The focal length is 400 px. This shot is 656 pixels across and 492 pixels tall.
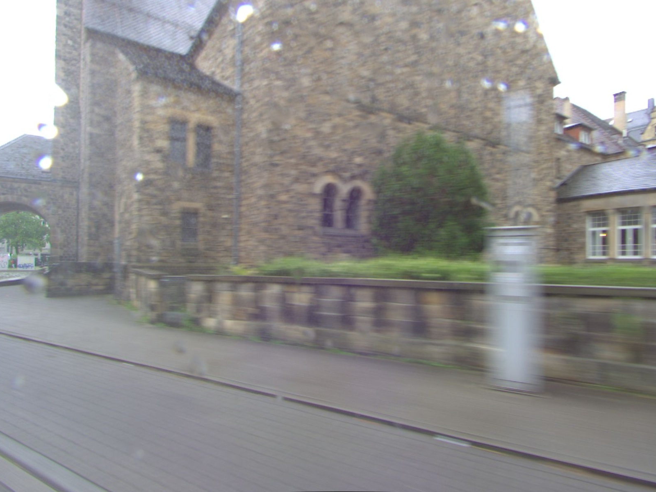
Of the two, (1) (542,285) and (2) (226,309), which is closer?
(1) (542,285)

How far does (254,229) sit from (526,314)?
377 inches

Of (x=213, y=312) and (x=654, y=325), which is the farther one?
(x=213, y=312)

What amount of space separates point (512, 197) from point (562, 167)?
32.6 ft

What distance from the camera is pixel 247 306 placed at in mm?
7361

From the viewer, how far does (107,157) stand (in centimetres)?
1783

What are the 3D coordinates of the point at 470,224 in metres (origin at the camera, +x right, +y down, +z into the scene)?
(4.56, -0.64, 12.74)

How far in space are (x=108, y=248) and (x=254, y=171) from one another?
9014 mm

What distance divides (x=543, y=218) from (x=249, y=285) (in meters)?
17.7

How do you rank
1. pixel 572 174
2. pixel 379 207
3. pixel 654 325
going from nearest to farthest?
pixel 654 325 → pixel 379 207 → pixel 572 174

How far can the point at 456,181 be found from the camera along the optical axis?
1225 cm

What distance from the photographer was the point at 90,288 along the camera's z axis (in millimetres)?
15367

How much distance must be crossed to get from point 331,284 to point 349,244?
7289 millimetres

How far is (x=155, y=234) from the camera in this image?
41.3 feet

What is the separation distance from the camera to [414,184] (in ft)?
40.2

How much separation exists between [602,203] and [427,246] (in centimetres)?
1493

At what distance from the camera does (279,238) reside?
12.2 metres

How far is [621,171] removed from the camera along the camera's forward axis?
2300 centimetres

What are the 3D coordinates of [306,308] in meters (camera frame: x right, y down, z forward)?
(-0.34, 0.97, 6.54)

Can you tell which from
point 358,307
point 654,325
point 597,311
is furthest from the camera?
point 358,307

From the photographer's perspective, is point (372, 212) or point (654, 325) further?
point (372, 212)

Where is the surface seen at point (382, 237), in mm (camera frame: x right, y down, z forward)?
(1965, -304, 14388)

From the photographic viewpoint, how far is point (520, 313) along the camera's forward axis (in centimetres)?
429
